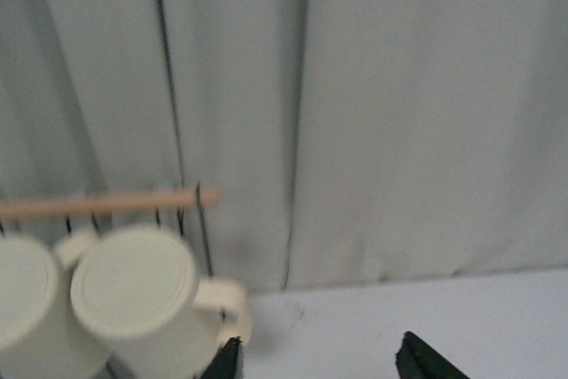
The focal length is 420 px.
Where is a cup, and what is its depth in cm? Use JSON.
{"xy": [142, 297], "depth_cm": 23.7}
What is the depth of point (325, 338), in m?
0.41
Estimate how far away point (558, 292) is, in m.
0.46
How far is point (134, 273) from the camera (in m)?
0.24
